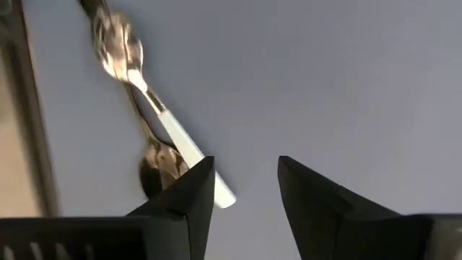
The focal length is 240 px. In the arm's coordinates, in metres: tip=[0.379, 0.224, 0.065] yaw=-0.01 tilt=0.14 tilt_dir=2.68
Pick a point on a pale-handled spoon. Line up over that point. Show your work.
Pale-handled spoon: pixel (155, 108)
Where the gripper would land: (255, 131)
Offset right in the picture ≈ -0.067 m
Offset up in the picture ≈ 0.016 m
Picture right, in the arm's axes = (cos(yaw), sin(yaw)) = (cos(-0.01), sin(-0.01)) = (1.000, -0.010)
Picture up, in the arm's axes = (-sin(yaw), cos(yaw)) = (0.010, 1.000)
Move = offset right × picture right + offset up × picture up = -0.067 × (1.000, -0.010) + 0.016 × (0.010, 1.000) = (-0.067, 0.017) m
Target = tip + move = (0.379, 0.224) + (-0.067, 0.017) = (0.312, 0.241) m
Distance to move = √((-0.067)² + 0.017²) = 0.069 m
Already lined up (within 0.02 m)? 0.069 ≥ 0.02, so no
